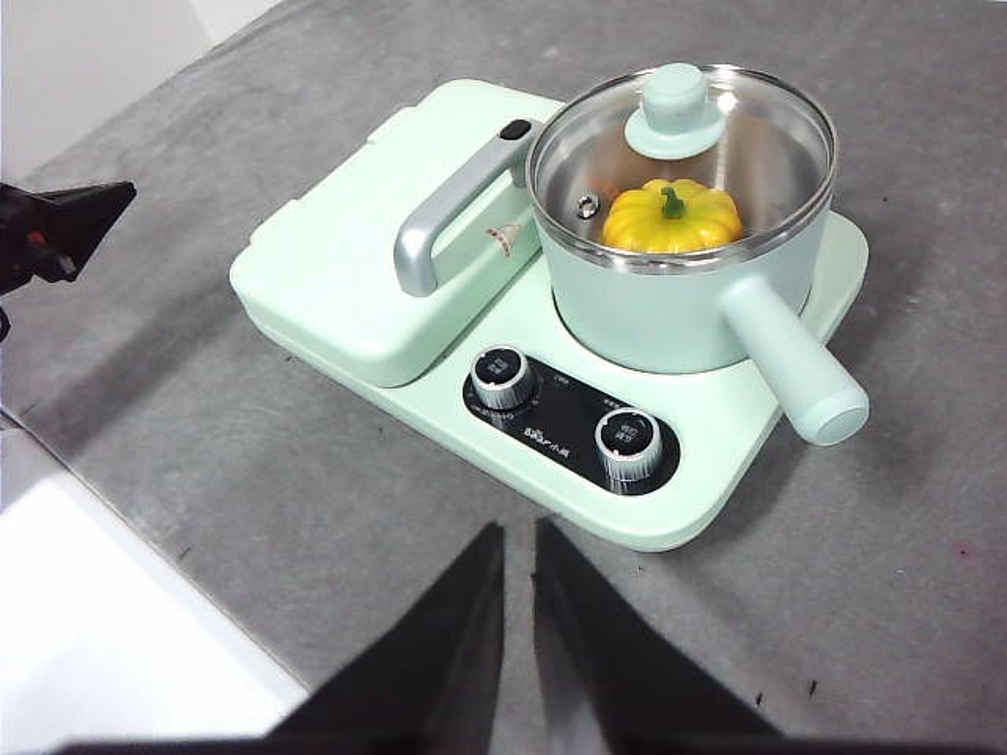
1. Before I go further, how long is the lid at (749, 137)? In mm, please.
152 mm.
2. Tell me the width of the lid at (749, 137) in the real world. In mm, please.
103 mm.
